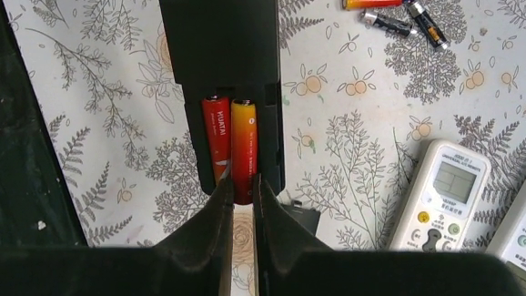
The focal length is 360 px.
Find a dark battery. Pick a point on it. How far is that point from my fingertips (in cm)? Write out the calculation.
Where the fingertips would meet: at (244, 186), depth ≈ 14.9 cm
Dark battery: at (386, 23), depth ≈ 26.5 cm
Ahead = object depth - fingertip depth = 26.5 - 14.9 = 11.6 cm
Right of the fingertips ≈ 10.4 cm
Down from the fingertips ≈ -10.6 cm
Distance = √(ahead² + right² + down²) = √(11.6² + 10.4² + (-10.6)²) = 18.8 cm
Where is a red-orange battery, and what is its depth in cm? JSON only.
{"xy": [244, 123], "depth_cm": 12.6}
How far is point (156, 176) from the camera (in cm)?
26.4
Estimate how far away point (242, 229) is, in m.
0.269
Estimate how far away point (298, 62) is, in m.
0.269
